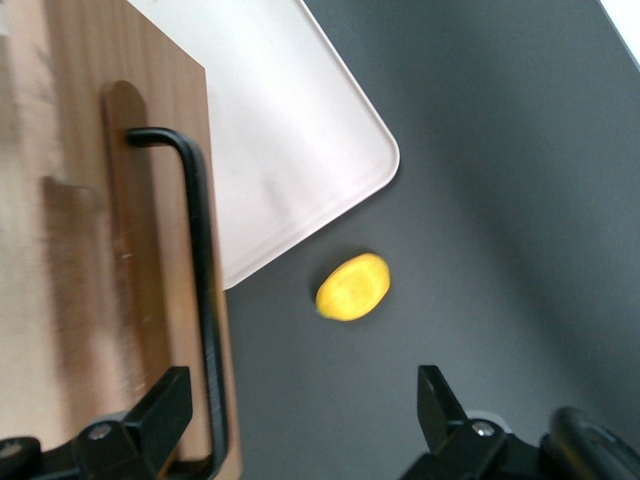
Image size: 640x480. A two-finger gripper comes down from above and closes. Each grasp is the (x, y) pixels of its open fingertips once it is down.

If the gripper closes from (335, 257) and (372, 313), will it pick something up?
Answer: Yes

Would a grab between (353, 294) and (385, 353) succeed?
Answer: No

